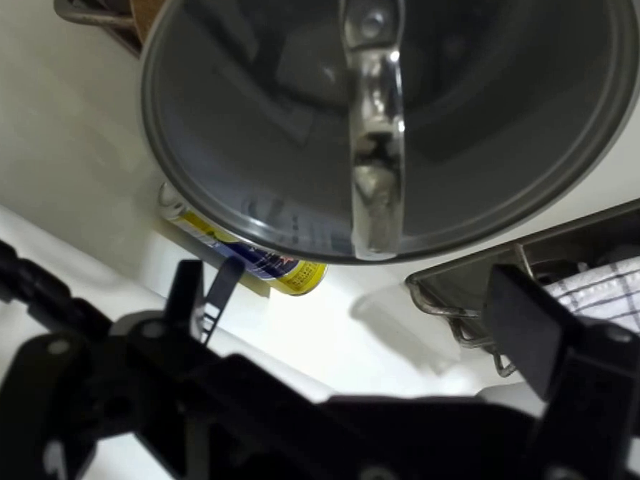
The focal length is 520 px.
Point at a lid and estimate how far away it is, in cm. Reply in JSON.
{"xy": [269, 144], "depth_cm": 23.1}
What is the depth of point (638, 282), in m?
0.406
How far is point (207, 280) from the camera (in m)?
0.428
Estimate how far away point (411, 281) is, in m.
0.499
